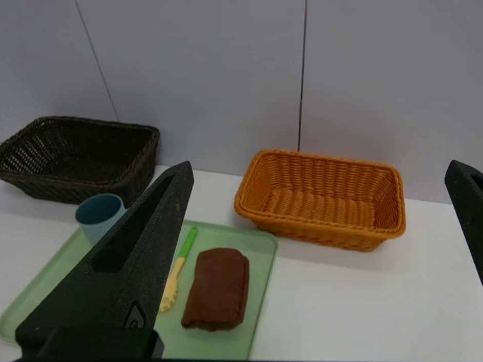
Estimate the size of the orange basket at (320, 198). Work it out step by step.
Real span: about 29.5 cm
Opposite edges: (238, 187), (405, 213)
Span in pixels = sqrt((405 - 238)^2 + (213 - 187)^2) = 169 px
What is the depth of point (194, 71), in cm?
61.0
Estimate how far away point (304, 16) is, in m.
0.510
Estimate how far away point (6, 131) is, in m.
0.811
